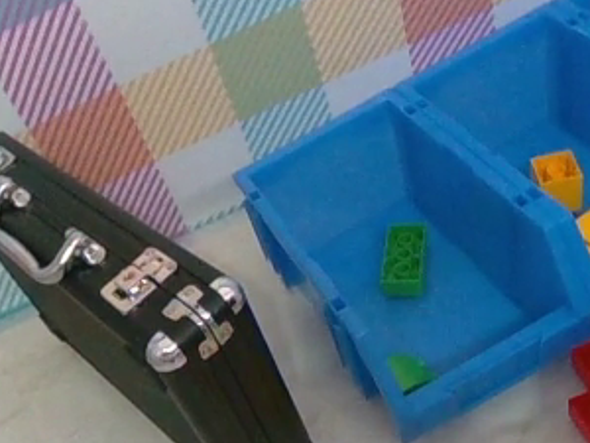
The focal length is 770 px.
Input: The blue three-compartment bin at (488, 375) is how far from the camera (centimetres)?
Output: 53
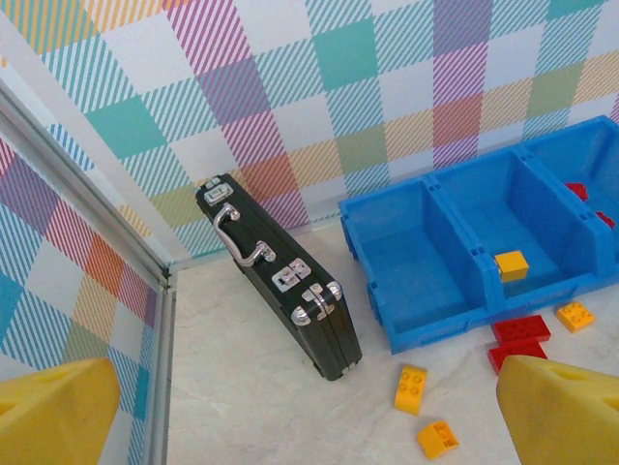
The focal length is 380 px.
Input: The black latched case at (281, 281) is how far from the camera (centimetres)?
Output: 42
